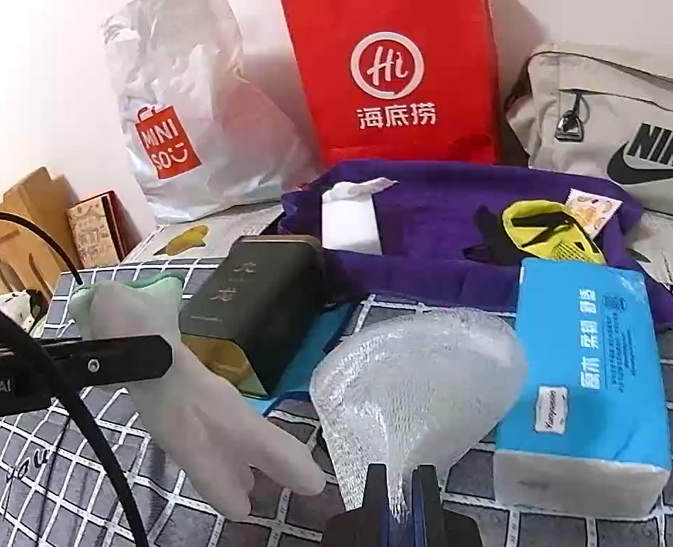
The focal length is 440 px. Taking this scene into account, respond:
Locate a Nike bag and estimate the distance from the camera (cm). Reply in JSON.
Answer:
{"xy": [652, 139], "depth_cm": 36.5}

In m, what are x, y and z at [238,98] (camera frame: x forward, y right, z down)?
(0.506, -0.125, -0.220)

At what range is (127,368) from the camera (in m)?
0.17

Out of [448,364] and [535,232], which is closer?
[448,364]

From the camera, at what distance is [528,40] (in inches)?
19.63

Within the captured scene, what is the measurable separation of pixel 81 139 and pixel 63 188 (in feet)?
0.51

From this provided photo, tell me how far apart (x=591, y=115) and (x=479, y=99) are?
0.13m

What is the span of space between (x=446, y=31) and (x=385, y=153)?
0.18 metres

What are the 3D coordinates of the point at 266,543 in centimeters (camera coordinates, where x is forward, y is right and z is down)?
(20.9, -4.5, 14.8)

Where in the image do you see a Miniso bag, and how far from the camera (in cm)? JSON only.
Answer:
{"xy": [186, 112], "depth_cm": 48.5}

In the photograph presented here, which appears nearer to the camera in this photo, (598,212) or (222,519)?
(222,519)

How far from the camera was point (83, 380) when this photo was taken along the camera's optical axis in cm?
14.8

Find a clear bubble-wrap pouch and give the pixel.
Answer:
[421, 373]

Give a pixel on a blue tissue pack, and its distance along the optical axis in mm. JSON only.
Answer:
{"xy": [589, 373], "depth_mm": 185}

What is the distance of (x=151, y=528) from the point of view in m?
0.23

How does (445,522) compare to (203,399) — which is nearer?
(445,522)

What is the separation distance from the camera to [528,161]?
536 millimetres

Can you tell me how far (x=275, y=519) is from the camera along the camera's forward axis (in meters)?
0.22

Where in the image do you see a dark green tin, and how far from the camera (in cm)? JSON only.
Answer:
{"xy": [249, 310], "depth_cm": 29.1}

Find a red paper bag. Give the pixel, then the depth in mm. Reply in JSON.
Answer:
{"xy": [392, 69], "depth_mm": 470}

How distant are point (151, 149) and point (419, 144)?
34.4 cm

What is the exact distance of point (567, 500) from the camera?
0.17 metres

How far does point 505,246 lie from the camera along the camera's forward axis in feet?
1.12
